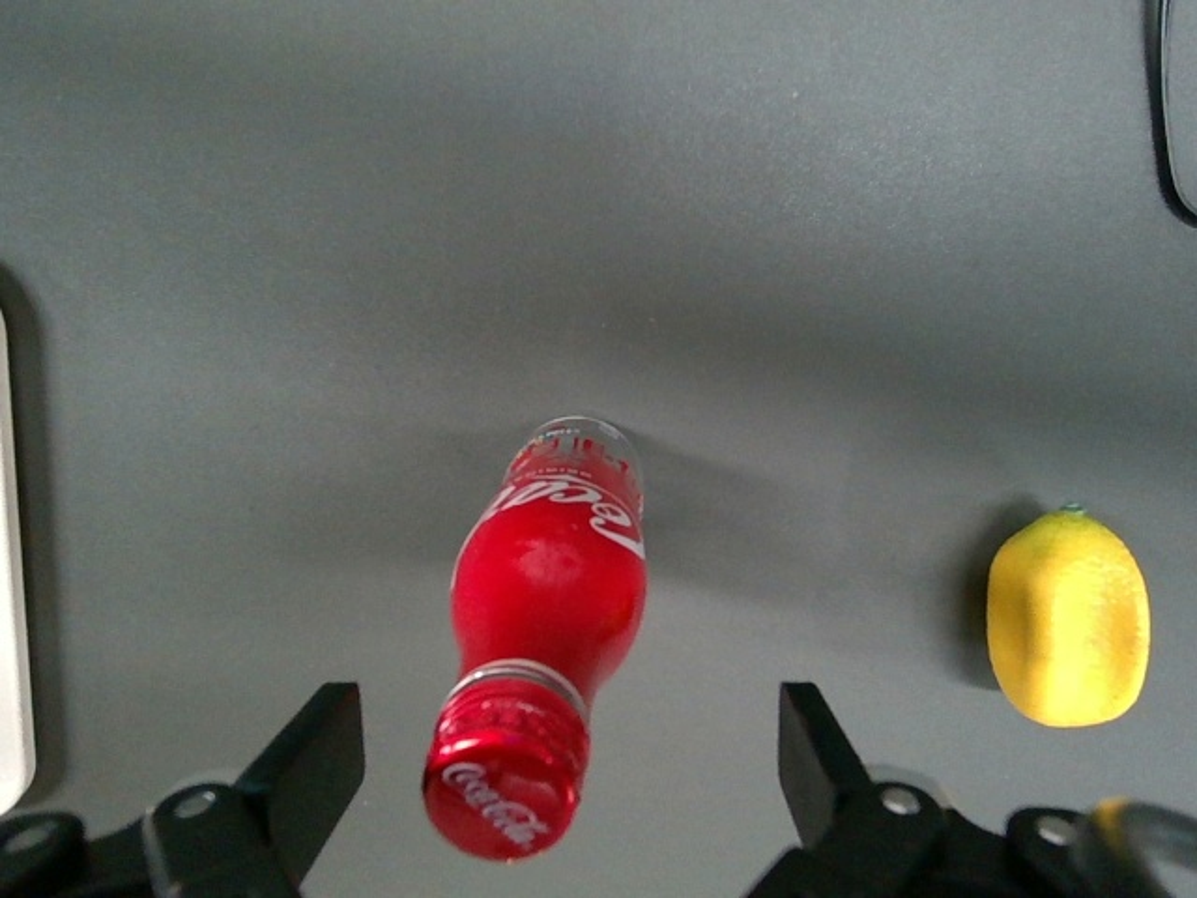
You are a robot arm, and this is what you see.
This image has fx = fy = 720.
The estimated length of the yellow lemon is 8.2 centimeters.
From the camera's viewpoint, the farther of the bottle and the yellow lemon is the yellow lemon.
